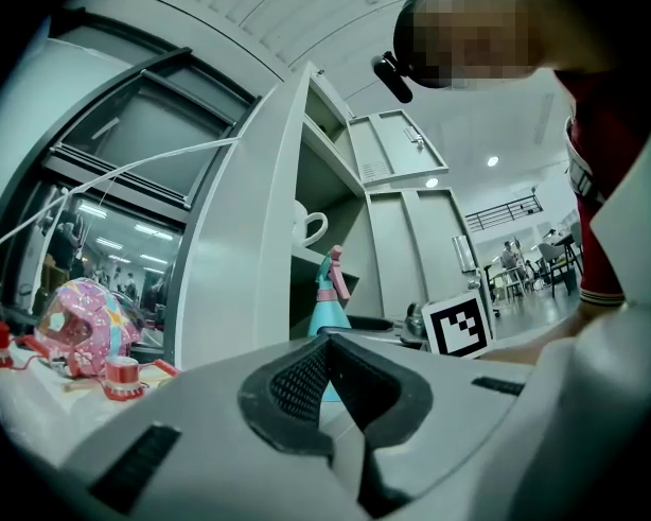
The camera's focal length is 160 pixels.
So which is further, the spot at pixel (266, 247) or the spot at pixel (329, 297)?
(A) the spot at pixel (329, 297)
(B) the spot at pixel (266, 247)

A

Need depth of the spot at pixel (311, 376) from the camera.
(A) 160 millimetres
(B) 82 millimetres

B

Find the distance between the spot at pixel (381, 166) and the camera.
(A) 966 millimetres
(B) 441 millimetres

B

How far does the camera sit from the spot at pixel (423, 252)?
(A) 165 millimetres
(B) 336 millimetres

B

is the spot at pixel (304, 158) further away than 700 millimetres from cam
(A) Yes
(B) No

B

